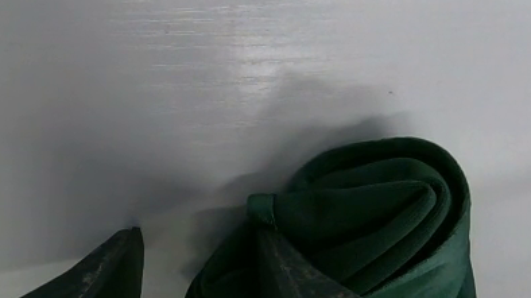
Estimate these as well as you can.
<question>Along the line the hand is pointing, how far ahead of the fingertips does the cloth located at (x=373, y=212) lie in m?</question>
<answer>0.006</answer>
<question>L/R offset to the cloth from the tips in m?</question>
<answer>right 0.050</answer>
